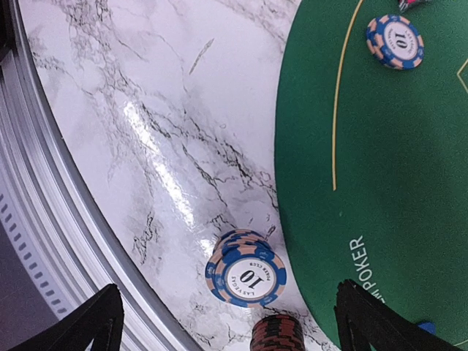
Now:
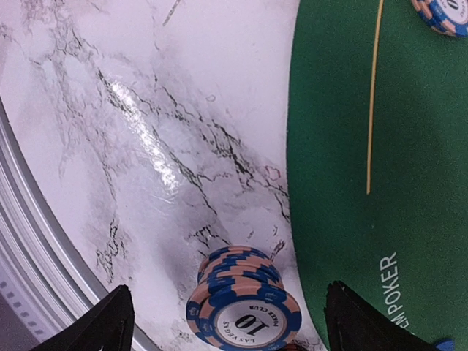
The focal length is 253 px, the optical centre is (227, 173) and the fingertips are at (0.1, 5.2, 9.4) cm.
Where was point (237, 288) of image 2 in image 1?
[241, 249]
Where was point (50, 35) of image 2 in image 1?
[100, 73]
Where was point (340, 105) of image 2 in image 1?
[311, 128]
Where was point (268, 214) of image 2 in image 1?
[263, 205]
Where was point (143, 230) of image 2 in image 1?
[173, 219]
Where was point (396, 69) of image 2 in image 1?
[354, 99]
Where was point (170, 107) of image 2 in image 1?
[195, 131]
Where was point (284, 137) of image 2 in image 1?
[272, 151]
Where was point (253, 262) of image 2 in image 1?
[252, 237]
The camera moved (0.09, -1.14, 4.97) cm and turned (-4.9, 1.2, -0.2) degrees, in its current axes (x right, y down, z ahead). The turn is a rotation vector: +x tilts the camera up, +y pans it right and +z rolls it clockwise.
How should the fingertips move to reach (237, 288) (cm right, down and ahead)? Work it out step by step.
Same point in image 1: (241, 249)
Lens distortion: too large to triangulate
Depth by eye ≈ 8.2 cm
Right of the camera ≈ 0.3 cm
Down from the camera ≈ 4.0 cm
Offset = (right, down, depth) − fingertips = (0.3, 4.0, 8.2) − (0.1, 5.2, 9.4) = (0.2, -1.2, -1.2) cm
Would the fingertips close on that exact spot? maybe
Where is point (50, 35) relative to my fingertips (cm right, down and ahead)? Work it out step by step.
Same point in image 1: (100, 73)
Lens distortion: too large to triangulate
Depth by eye ≈ 9.9 cm
Right of the camera ≈ -9.7 cm
Down from the camera ≈ -7.5 cm
Offset = (right, down, depth) − fingertips = (-9.7, -7.5, 9.9) − (0.1, 5.2, 9.4) = (-9.8, -12.7, 0.5) cm
Would the fingertips close on that exact spot? no
